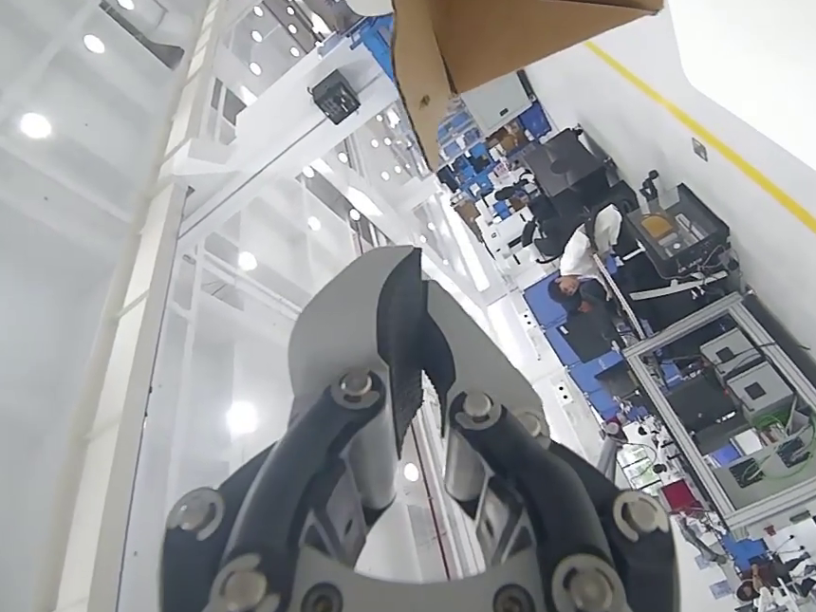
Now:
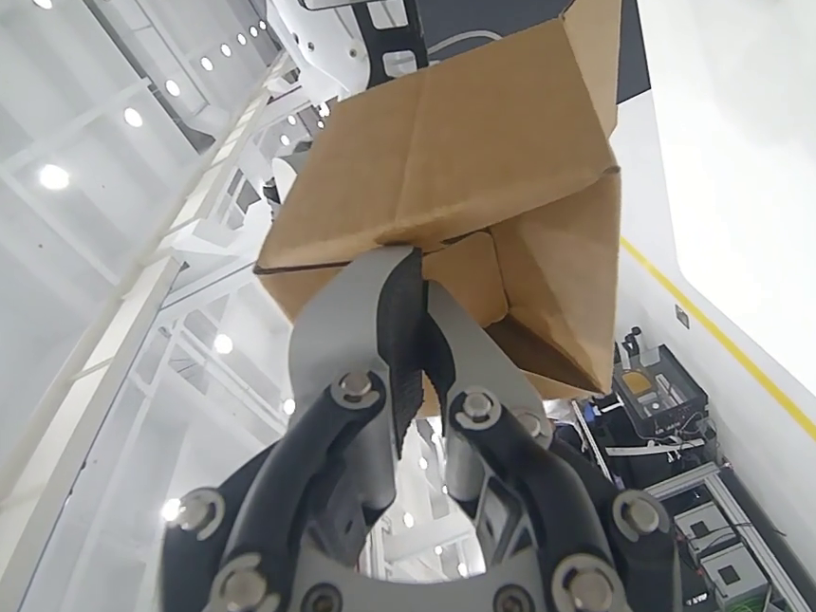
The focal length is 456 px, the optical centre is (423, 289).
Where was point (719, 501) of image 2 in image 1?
[744, 327]
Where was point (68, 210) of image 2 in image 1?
[61, 156]
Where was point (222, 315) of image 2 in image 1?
[239, 233]
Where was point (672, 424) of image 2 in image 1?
[694, 261]
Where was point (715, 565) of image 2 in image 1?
[742, 384]
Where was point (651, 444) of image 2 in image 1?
[674, 283]
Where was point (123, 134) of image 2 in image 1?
[90, 64]
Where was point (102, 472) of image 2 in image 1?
[169, 393]
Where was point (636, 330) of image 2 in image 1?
[653, 174]
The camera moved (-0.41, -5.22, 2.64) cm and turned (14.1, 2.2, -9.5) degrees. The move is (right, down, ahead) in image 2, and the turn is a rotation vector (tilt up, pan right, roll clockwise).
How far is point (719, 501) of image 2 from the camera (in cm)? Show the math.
Match in image 1: (744, 327)
Lens distortion: too large to triangulate
Depth ≈ 269.3 cm
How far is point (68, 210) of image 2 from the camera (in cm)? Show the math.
Match in image 1: (61, 156)
Lens distortion: too large to triangulate
Depth ≈ 771.2 cm
